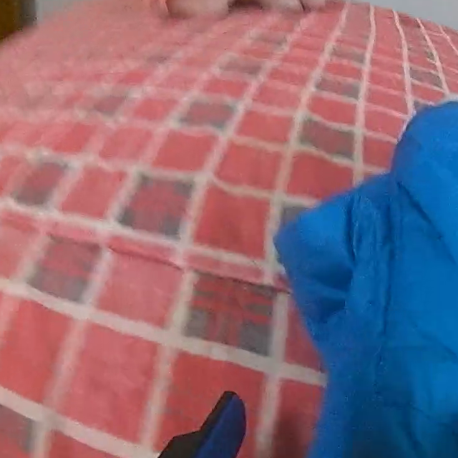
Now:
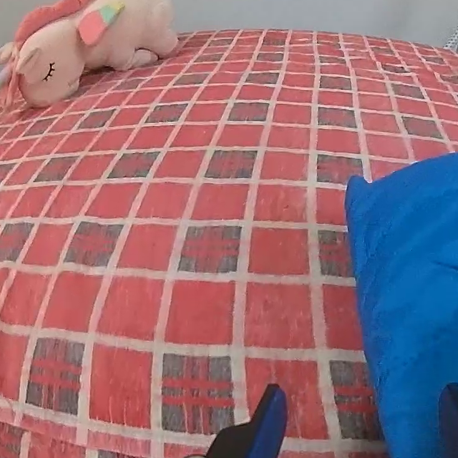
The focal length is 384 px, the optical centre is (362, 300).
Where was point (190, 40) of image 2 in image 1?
[327, 2]
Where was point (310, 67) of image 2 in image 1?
[455, 55]
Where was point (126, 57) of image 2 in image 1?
out of view
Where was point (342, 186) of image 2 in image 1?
out of view
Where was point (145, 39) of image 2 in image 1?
out of view
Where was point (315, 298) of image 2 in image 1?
out of view
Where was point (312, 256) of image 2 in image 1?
out of view
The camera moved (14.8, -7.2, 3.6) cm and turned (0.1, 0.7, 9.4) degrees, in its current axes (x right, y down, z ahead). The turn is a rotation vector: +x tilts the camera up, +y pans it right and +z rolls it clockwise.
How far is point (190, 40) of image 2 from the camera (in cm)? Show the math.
Match in image 1: (327, 2)
Lens distortion: too large to triangulate
Depth by eye ≈ 51.8 cm
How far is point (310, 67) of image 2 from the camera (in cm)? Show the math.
Match in image 1: (455, 55)
Lens distortion: too large to triangulate
Depth by eye ≈ 45.9 cm
